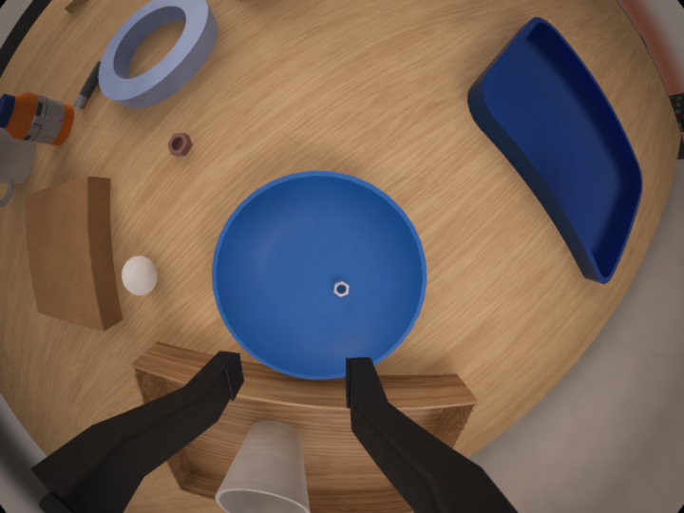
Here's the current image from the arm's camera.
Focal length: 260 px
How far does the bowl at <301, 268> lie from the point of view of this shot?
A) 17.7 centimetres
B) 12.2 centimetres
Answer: A)
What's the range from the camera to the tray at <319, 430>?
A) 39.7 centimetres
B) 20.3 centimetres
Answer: B)
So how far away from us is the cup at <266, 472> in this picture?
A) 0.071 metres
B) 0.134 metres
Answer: B)
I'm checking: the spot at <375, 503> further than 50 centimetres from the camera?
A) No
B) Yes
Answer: A)
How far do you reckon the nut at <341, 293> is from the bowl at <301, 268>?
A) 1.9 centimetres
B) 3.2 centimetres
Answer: B)
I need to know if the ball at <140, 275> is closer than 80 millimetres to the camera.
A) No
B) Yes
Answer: A)
